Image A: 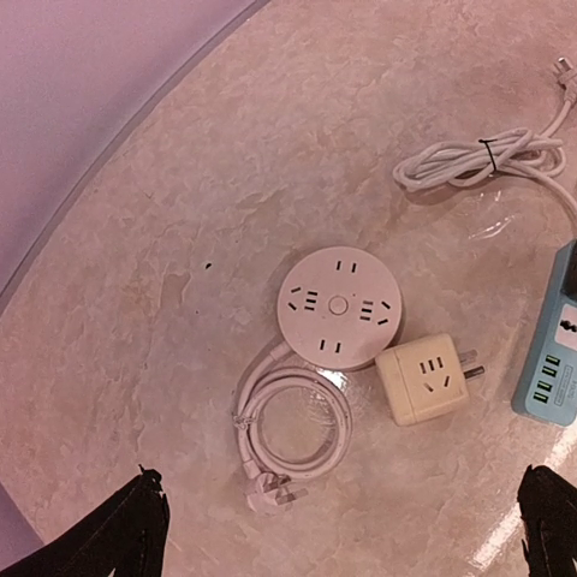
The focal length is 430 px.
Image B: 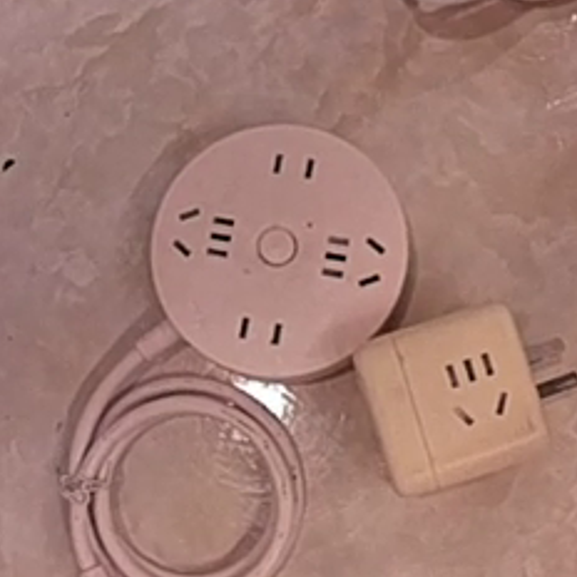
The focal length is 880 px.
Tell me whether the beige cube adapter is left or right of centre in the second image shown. right
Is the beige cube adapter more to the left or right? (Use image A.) right
